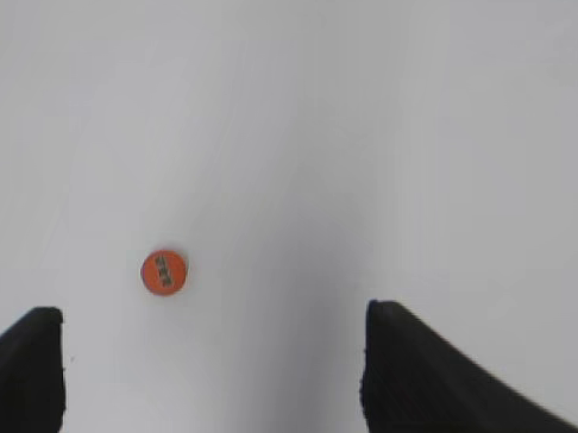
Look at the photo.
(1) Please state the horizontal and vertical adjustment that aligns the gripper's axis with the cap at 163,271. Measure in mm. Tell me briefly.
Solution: It's 31 millimetres left and 107 millimetres down.
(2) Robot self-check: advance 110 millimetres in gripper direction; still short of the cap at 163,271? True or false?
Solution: True.
